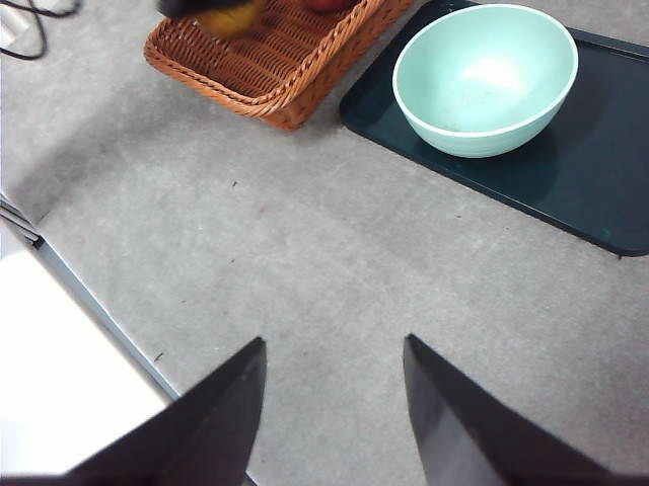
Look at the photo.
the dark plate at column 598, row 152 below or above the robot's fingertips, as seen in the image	Above
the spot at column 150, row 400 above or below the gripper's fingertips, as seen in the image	Below
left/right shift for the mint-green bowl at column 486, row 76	Right 12 cm
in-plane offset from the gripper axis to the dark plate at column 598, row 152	Right 19 cm and up 1 cm
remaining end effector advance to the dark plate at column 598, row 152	22 cm
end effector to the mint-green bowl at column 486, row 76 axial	28 cm
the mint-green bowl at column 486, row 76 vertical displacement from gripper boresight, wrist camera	Up 6 cm
